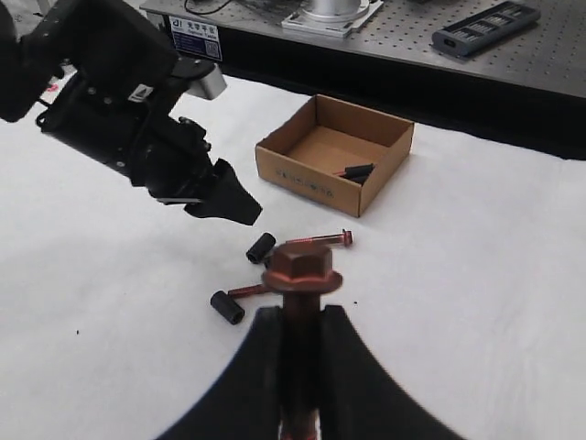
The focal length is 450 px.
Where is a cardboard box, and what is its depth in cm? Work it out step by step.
Position in the image: (332, 135)
Opposite edges: (279, 128), (392, 172)
Apparent span = √((392 − 279)² + (172 − 128)²) = 121 px
Real span ≈ 15.9 cm
Distance = focal length × real span / apparent span = 450 × 15.9 / 121 = 59.1 cm
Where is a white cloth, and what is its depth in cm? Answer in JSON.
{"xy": [462, 295], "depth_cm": 45.2}
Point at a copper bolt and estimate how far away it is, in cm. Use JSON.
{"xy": [344, 238], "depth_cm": 49.2}
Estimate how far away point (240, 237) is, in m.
0.519
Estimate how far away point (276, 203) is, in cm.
55.8
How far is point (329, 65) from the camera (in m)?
0.757
